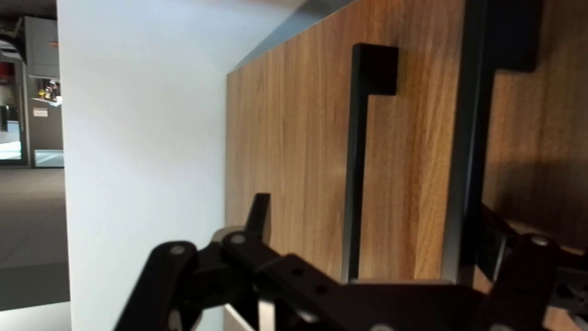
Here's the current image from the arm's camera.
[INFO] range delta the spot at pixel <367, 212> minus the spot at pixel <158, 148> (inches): -17.2
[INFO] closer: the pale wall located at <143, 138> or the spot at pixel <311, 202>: spot at pixel <311, 202>
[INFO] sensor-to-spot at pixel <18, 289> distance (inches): 67.6
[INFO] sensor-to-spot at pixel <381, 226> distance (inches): 10.5
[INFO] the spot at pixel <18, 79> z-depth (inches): 242.5
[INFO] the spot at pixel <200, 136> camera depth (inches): 29.4
